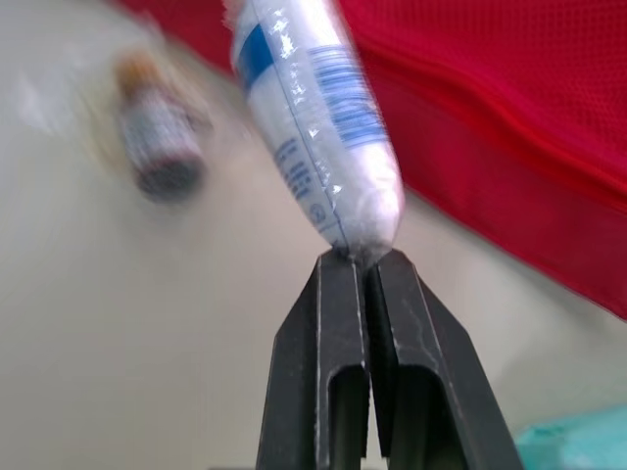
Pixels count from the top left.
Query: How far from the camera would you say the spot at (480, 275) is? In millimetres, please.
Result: 148
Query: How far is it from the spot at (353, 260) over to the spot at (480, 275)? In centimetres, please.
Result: 8.8
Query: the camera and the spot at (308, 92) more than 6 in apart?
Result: No.
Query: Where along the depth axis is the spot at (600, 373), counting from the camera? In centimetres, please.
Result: 13.2
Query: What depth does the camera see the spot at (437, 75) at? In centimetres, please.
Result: 16.5
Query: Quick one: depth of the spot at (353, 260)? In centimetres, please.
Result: 8.3
